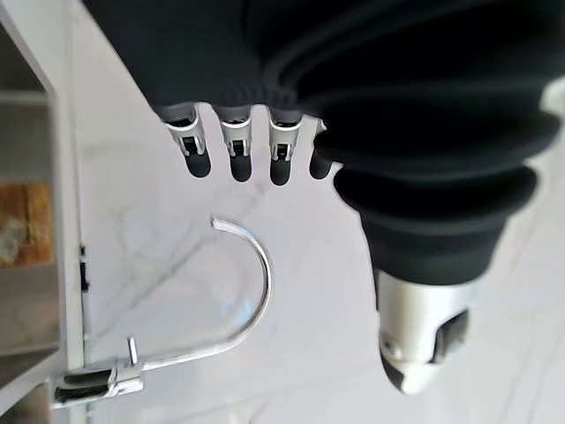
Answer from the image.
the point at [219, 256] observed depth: 53.0 cm
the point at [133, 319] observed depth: 46.9 cm
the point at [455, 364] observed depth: 71.0 cm
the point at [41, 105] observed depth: 36.0 cm
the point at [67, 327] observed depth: 38.6 cm
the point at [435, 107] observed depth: 4.9 cm
